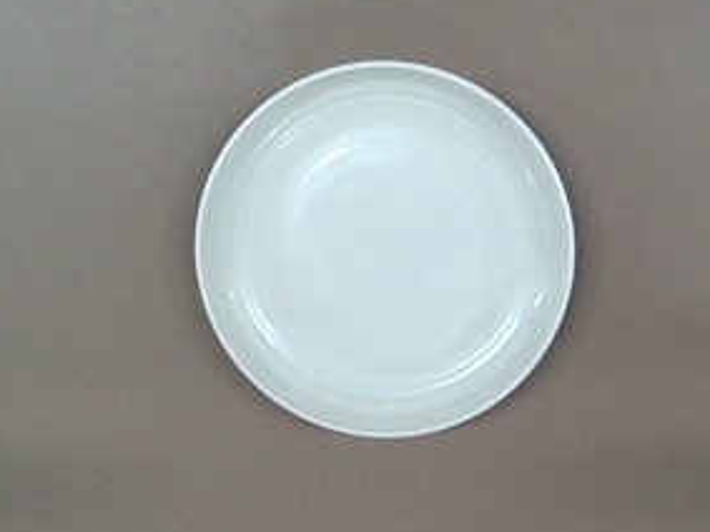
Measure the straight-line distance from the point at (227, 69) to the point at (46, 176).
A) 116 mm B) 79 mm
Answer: A
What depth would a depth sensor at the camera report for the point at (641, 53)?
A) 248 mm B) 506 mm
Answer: B
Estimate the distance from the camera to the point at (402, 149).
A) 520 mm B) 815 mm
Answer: A
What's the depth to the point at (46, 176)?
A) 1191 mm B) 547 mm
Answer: B
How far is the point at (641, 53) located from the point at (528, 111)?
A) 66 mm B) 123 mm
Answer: A
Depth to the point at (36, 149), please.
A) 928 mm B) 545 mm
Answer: B
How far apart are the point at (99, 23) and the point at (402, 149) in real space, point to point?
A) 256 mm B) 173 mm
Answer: B
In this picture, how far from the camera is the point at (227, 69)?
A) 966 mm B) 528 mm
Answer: B
